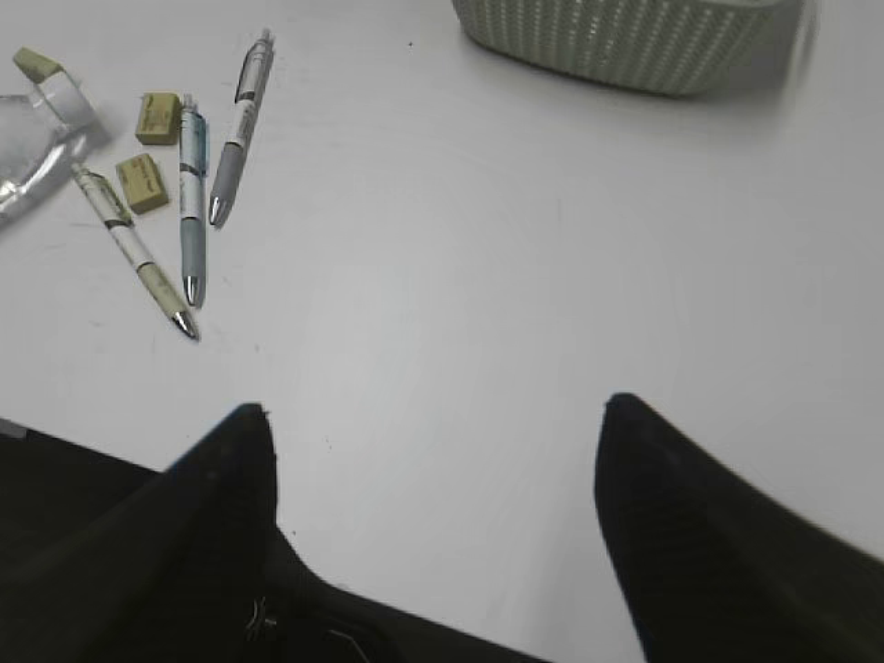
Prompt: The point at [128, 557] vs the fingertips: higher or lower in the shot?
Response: lower

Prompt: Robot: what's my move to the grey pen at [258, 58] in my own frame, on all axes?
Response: left: 4 inches; up: 1 inch; forward: 15 inches

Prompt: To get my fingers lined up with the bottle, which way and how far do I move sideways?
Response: left: 10 inches

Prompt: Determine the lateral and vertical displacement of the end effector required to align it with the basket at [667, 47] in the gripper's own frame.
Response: right: 5 inches; up: 2 inches

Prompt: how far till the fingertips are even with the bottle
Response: 14 inches

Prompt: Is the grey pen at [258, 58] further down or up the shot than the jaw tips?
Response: up

